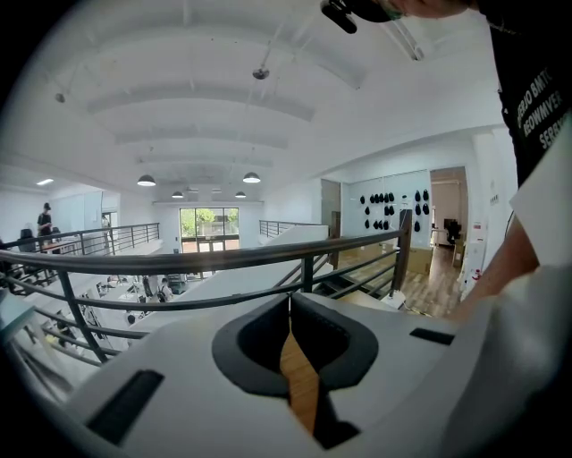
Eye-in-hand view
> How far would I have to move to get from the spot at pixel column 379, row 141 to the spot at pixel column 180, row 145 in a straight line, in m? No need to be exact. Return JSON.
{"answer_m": 5.35}
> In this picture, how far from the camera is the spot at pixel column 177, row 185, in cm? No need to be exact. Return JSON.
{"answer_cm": 528}
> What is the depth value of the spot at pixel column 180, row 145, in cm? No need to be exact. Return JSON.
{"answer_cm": 328}
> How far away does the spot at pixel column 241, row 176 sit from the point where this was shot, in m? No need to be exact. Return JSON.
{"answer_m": 5.93}
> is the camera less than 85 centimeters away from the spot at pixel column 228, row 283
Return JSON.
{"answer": false}
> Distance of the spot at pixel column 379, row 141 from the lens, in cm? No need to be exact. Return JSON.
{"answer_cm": 168}
